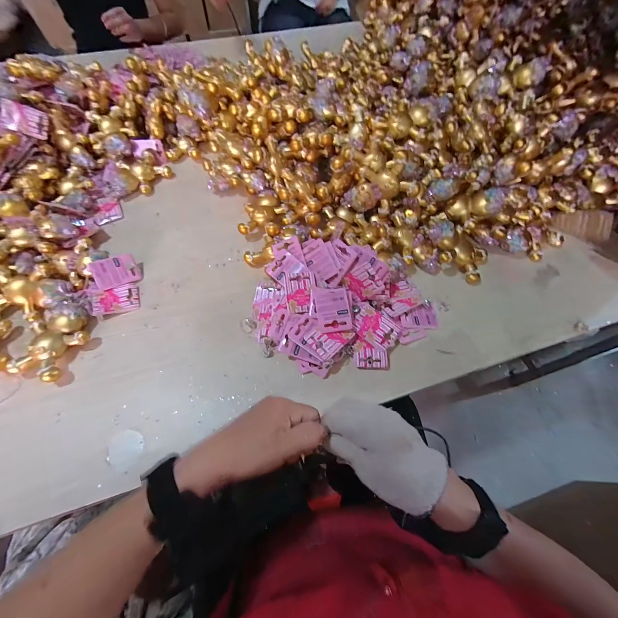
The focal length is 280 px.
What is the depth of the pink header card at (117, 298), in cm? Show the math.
Opposite edges: (90, 303), (139, 297)
True size ≈ 7.6 cm
Size in pixels = √((139 − 90)² + (303 − 297)²) = 49 px
Distance = focal length × true size / size in pixels = 280 × 7.6 / 49 = 43.4 cm
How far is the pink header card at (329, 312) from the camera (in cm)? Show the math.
Opposite edges: (332, 288), (332, 332)
True size ≈ 6.1 cm
Size in pixels = 332 − 288 = 44 px
Distance = focal length × true size / size in pixels = 280 × 6.1 / 44 = 38.8 cm
